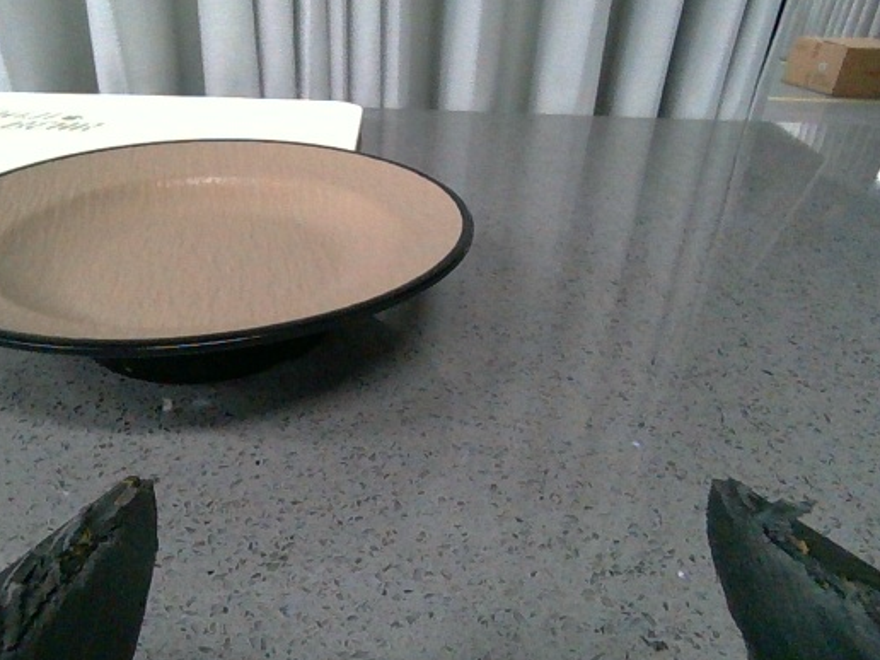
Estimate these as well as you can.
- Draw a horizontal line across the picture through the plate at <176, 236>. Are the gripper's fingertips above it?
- No.
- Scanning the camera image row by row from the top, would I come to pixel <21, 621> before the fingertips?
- No.
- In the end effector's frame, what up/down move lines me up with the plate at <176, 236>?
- Down: 46 mm.
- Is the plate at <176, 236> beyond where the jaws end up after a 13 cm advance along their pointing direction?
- Yes.
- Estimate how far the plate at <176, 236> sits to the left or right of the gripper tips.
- Left: 97 mm.
